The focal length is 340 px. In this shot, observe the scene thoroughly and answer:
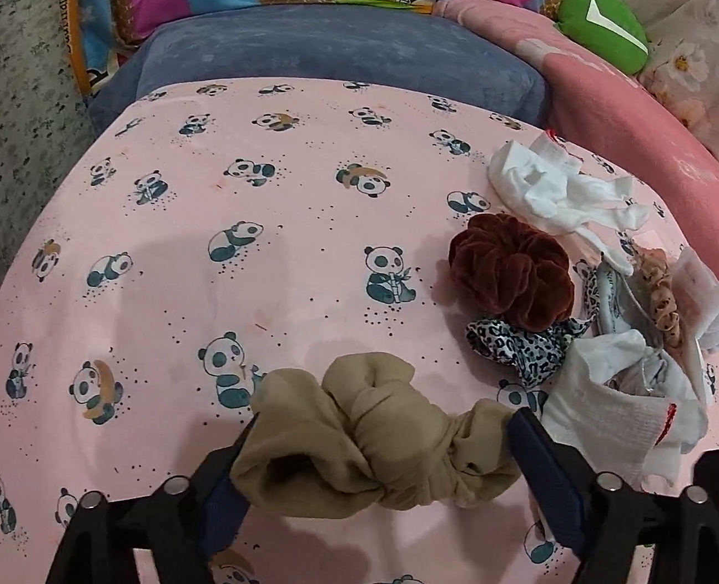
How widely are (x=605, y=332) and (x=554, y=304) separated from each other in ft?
0.229

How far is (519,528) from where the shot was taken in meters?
0.113

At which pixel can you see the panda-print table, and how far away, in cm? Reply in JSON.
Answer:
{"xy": [219, 247], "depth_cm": 17.3}

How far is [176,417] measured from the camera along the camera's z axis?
125 millimetres

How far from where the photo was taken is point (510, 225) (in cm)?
17.3

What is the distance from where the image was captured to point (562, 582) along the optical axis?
96 mm

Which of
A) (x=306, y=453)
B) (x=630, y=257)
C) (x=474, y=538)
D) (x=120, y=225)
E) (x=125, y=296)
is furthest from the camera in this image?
(x=630, y=257)

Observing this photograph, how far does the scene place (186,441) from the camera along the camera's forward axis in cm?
12.0

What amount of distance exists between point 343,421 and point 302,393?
1.6 cm

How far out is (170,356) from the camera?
13.9 cm

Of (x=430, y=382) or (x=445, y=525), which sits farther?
(x=430, y=382)

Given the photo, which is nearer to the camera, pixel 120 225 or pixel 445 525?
pixel 445 525

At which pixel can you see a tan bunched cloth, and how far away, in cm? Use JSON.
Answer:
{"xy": [369, 434], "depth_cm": 9.6}

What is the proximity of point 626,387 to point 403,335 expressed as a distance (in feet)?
0.405

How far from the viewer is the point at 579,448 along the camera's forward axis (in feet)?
0.390

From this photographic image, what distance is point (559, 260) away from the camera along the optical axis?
0.153 m

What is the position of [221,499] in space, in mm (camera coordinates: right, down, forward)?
(-38, 53, 73)

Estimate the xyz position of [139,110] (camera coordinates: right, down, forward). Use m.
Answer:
(-0.231, -0.191, 0.261)

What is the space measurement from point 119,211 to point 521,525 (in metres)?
0.291
